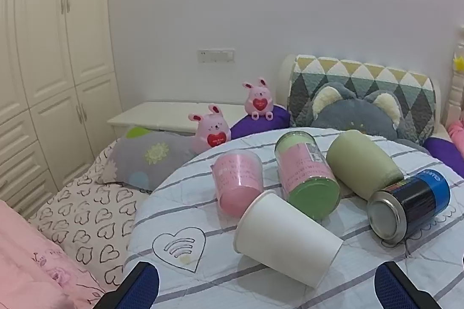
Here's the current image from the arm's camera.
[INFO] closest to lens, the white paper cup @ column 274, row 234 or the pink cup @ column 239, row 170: the white paper cup
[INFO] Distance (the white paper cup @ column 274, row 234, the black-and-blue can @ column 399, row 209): 13.9 cm
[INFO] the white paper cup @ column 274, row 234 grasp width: 5.8 cm
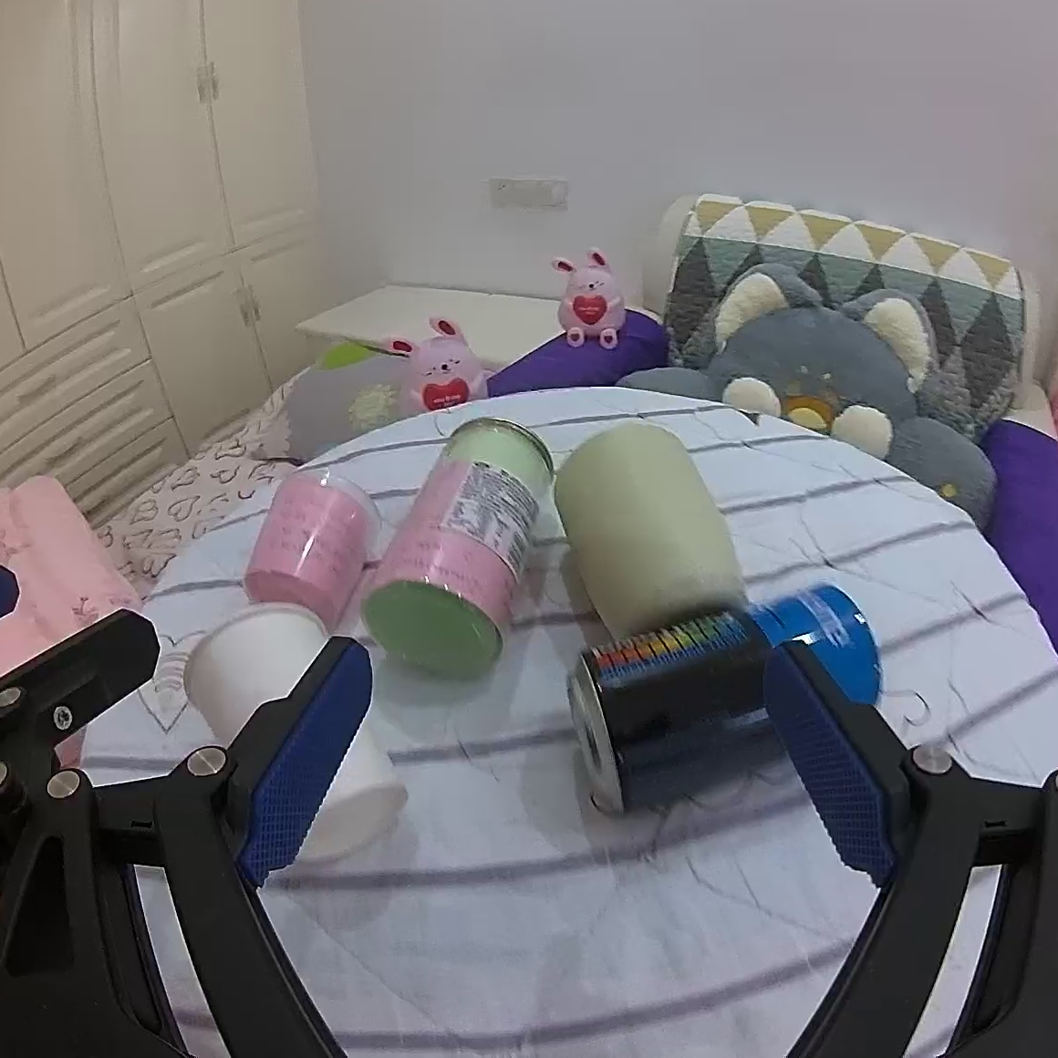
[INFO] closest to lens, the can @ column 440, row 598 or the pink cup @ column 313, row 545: the can
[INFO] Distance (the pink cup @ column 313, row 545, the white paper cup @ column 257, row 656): 8.6 cm
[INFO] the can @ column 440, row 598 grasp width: 5.8 cm
